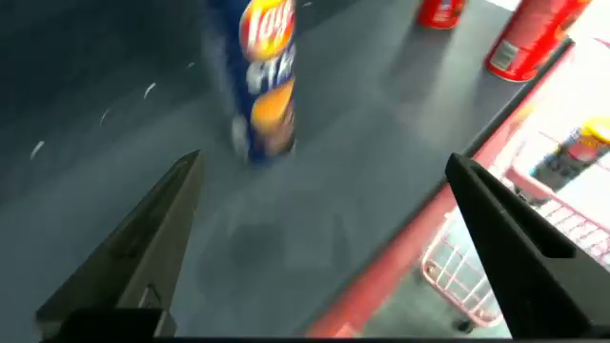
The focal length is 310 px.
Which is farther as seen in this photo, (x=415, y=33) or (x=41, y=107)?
(x=415, y=33)

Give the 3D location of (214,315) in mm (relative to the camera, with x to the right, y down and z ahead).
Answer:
(-74, 114, 257)

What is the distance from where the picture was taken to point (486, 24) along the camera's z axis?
47.5cm

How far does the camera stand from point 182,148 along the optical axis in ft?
1.156

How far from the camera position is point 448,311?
1111 millimetres

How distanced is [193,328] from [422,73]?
0.398 meters

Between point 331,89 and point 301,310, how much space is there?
0.884 ft

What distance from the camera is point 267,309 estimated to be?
25.9 centimetres

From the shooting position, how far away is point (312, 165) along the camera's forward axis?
0.336 metres

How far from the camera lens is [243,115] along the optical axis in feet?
0.912

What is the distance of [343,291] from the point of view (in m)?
0.267

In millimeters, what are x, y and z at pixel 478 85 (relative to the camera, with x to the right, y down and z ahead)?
(228, -122, 399)

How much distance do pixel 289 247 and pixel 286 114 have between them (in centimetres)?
12.3

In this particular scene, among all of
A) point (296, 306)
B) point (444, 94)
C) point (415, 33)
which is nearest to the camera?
point (296, 306)

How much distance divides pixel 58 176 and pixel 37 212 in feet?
0.139

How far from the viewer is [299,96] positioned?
0.394 m

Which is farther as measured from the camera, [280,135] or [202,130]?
[202,130]

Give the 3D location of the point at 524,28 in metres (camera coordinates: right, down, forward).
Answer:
(0.262, -0.179, 0.363)

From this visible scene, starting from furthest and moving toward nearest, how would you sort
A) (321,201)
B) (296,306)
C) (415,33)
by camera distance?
(415,33), (321,201), (296,306)

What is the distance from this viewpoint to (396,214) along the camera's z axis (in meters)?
0.300

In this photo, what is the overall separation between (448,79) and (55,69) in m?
0.436

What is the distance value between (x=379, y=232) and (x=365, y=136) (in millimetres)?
118

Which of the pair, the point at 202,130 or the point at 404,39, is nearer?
the point at 202,130
